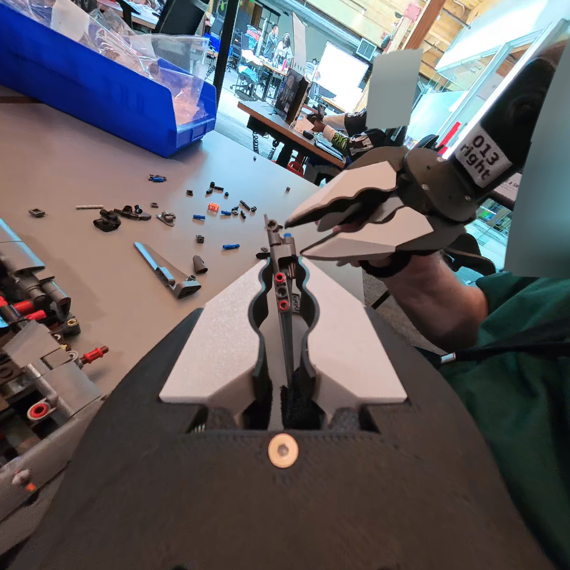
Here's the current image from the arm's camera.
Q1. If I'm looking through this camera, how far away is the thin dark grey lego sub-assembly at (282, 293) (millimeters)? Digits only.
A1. 139

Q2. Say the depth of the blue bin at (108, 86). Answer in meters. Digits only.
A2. 0.347

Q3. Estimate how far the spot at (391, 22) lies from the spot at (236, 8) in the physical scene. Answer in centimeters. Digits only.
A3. 588.4

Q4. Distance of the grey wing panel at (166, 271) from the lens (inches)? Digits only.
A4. 9.2

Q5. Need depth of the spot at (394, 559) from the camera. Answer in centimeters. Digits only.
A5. 3.7

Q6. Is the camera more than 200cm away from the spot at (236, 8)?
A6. no

